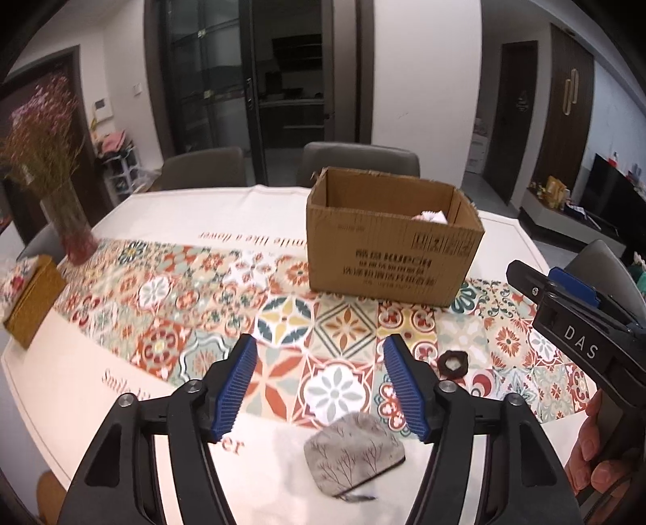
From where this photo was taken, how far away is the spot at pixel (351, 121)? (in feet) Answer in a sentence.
The spot at pixel (351, 121) appears at a camera distance of 4.2 feet.
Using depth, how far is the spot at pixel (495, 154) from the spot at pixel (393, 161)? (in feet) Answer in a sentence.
Measured point to point, the spot at pixel (495, 154) and the spot at pixel (393, 161) are 9.7 feet apart.
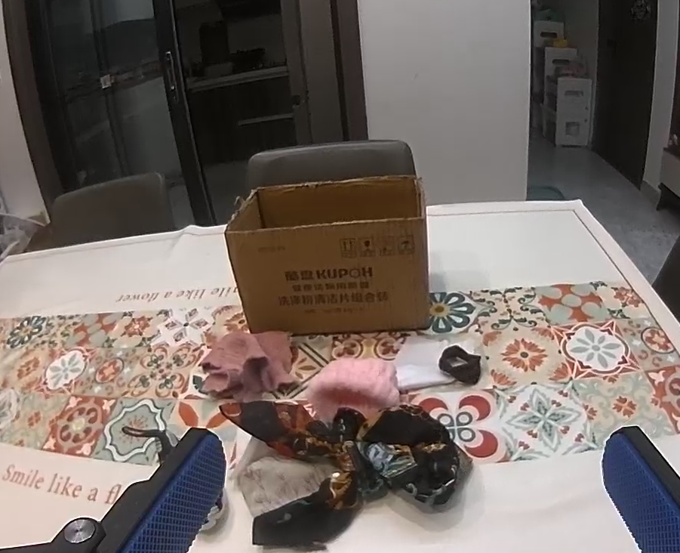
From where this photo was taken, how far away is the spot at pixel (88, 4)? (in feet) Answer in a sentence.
The spot at pixel (88, 4) appears at a camera distance of 4.9 feet.
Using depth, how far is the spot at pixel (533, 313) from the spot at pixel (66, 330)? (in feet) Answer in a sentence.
Measured point to point, the spot at pixel (533, 313) and the spot at pixel (66, 330) are 2.4 feet apart.
